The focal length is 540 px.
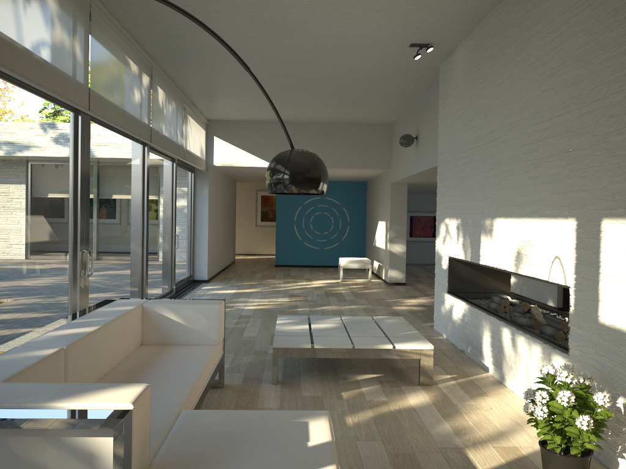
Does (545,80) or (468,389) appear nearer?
(545,80)

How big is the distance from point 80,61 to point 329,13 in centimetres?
210

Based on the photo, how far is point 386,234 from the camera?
10.7 m

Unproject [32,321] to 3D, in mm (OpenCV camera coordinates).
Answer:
(-1890, 633, 3647)

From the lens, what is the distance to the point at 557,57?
3412mm

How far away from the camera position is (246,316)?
6835mm

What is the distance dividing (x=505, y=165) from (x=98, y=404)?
3.48m

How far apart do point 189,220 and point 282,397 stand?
659 cm

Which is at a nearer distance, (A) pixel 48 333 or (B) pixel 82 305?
(A) pixel 48 333

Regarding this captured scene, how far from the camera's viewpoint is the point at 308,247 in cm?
1368

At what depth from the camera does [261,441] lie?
216 cm

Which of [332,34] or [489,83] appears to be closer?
[489,83]

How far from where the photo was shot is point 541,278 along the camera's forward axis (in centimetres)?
358

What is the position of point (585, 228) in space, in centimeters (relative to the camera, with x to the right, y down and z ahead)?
(153, 1, 305)

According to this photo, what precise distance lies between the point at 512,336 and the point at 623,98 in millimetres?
1962

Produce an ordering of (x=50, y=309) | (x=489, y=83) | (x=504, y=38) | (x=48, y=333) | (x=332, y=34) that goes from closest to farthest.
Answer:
(x=48, y=333) → (x=50, y=309) → (x=504, y=38) → (x=489, y=83) → (x=332, y=34)

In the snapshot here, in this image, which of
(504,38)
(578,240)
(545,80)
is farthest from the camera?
(504,38)

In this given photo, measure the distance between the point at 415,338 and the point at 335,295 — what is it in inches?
178

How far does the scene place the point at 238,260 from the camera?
1547 cm

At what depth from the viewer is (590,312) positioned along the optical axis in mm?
2976

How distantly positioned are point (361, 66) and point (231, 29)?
1.78 m

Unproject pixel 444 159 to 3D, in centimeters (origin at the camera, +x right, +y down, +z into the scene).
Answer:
(145, -75, 600)

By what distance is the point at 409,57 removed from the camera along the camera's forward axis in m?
5.96
